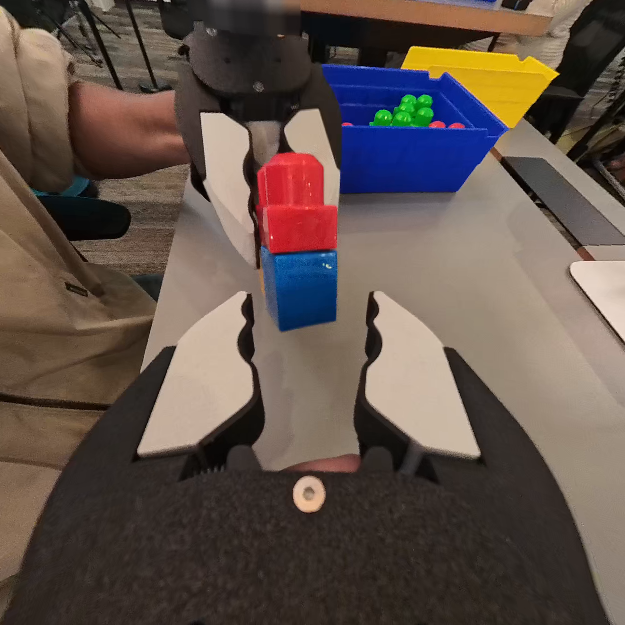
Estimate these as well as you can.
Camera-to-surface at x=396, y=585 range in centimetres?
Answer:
3.9 cm
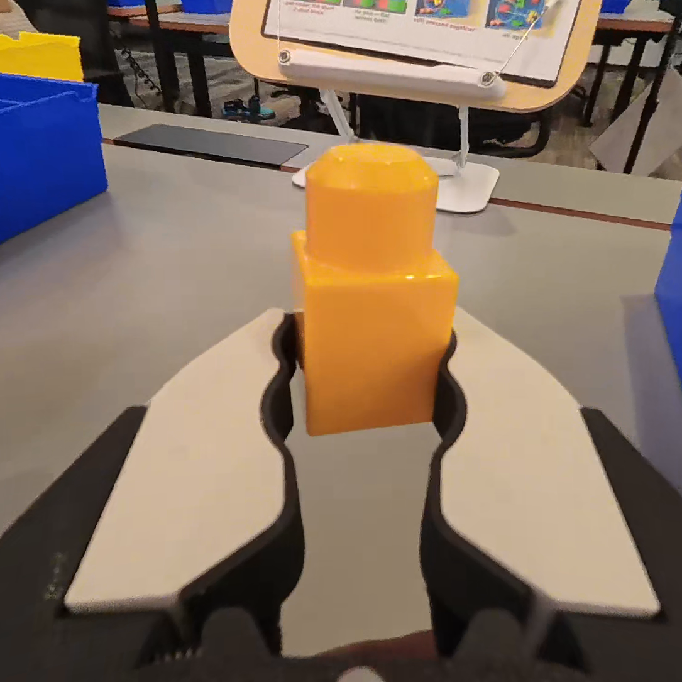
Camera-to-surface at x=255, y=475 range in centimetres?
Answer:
7.9 cm
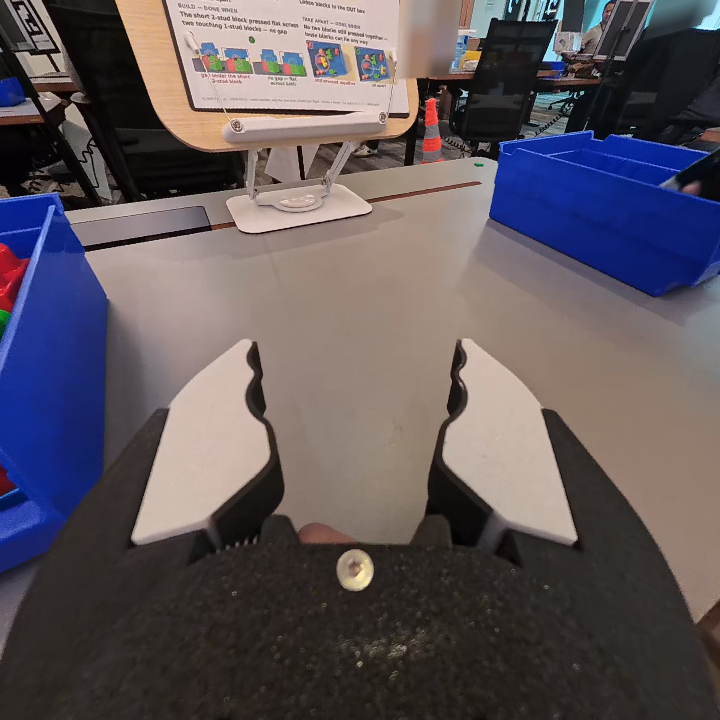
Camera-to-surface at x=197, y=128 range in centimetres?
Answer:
34.1 cm
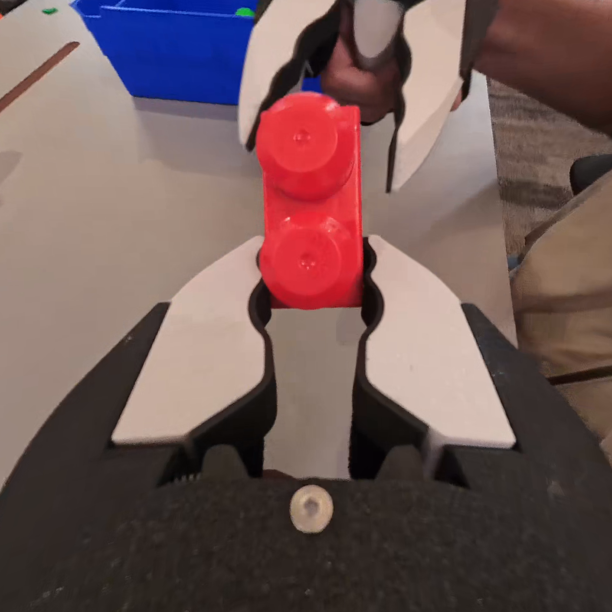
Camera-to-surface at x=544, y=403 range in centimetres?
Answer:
6.9 cm
